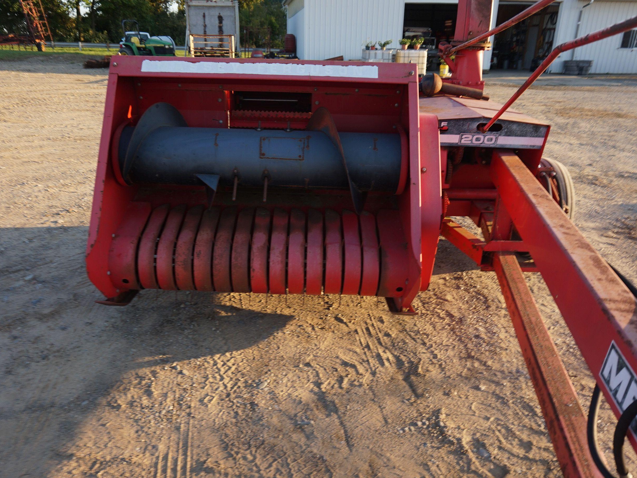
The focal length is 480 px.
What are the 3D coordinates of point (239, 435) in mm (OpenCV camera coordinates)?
(-364, 901, 2200)

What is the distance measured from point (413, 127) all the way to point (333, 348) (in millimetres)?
1329

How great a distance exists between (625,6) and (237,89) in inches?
880

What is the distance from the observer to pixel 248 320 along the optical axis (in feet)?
10.00

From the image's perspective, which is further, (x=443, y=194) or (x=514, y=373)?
(x=443, y=194)

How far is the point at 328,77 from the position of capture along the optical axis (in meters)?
2.57

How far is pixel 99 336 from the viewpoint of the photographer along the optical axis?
2863mm

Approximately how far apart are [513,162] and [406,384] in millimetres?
1394

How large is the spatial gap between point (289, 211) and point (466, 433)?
1544mm

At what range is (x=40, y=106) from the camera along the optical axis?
9.83 m

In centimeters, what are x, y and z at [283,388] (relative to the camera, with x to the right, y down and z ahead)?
(-18, 78, 250)

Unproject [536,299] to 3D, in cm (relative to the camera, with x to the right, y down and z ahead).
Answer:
(154, 43, 346)

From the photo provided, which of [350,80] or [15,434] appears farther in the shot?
[350,80]

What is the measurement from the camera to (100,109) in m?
10.1

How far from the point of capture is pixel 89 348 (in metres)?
2.75

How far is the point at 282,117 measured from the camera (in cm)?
312

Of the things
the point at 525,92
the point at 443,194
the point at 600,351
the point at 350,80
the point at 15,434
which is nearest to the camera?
the point at 600,351

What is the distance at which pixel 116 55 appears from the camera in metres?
2.62

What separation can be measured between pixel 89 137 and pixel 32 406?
658cm

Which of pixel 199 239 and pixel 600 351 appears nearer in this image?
pixel 600 351

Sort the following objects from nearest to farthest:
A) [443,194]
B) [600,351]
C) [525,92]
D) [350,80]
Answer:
[600,351] < [350,80] < [443,194] < [525,92]

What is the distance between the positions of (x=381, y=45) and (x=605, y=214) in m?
13.7

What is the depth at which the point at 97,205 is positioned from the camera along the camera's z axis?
251 centimetres
